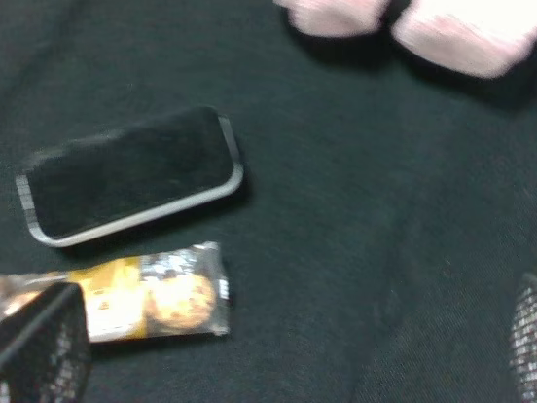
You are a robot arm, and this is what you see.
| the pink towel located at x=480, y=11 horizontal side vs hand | right |
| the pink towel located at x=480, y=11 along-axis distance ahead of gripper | 28.0 cm |
